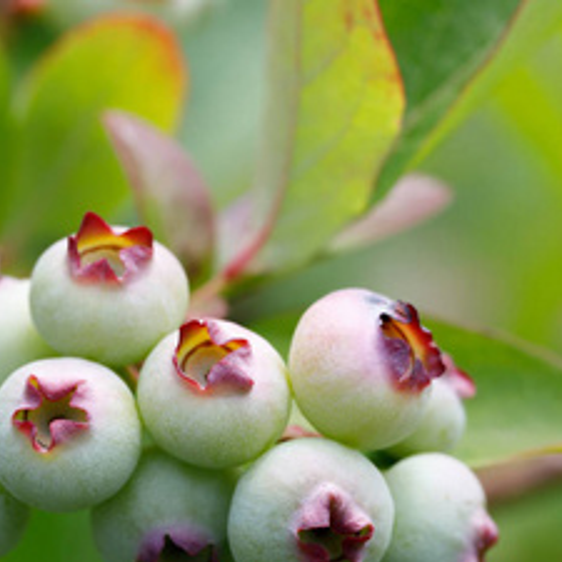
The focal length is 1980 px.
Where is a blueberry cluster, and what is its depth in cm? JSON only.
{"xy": [201, 435], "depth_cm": 12.5}
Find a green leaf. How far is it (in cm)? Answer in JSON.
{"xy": [533, 403], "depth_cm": 14.7}
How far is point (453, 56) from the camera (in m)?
0.149
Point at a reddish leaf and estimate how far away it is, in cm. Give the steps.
Position in the image: (166, 188)
Opposite edges: (121, 113), (206, 258)
Size in the image = √((206 - 121)² + (258 - 113)²) = 168 px
True size ≈ 1.3 cm
Distance from the camera = focal length × true size / size in the image = 1980 × 1.3 / 168 = 15.3 cm
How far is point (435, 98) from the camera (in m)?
0.152
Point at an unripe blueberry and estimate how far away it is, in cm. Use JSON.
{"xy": [310, 520], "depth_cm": 12.4}
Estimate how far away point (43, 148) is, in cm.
19.0
